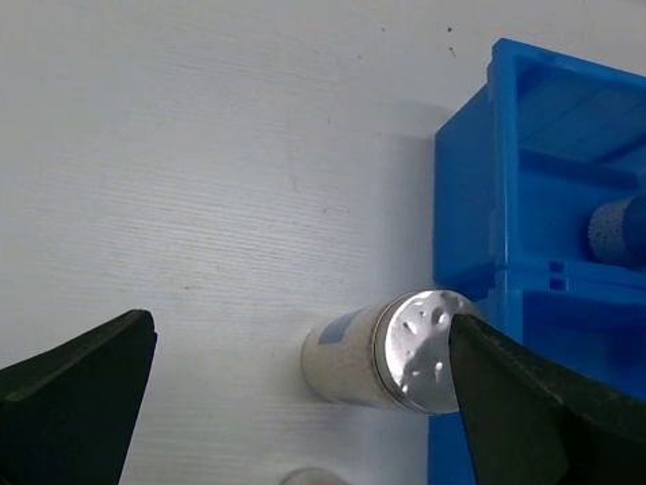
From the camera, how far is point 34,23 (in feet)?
1.224

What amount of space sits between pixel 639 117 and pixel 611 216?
0.077 m

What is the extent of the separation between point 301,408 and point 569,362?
0.226m

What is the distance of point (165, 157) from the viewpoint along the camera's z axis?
1.236 feet

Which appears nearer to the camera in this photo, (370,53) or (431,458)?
(431,458)

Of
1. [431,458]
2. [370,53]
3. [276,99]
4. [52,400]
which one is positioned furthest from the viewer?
[370,53]

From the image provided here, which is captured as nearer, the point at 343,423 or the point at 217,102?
the point at 343,423

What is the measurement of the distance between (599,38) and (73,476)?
1.916ft

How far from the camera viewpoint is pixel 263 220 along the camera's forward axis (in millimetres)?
386

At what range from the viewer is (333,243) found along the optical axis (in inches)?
15.65

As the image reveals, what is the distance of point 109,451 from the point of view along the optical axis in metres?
0.118

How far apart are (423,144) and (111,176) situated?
0.793ft

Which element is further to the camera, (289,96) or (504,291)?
(289,96)

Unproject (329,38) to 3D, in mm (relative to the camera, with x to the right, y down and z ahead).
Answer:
(6, -165, 438)

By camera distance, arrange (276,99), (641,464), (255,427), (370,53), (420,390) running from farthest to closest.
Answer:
(370,53) > (276,99) > (255,427) > (420,390) > (641,464)

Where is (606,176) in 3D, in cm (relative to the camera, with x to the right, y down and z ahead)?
(25.6, -5.9, 48.3)

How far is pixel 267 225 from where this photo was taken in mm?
386

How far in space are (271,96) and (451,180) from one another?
151 millimetres

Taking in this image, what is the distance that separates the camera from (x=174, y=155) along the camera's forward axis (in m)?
0.379

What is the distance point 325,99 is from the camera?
0.424m

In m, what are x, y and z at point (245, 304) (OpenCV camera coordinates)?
(-0.054, 0.043, 0.368)

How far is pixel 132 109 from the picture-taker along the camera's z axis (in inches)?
14.88

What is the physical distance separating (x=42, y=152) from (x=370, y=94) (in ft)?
0.813
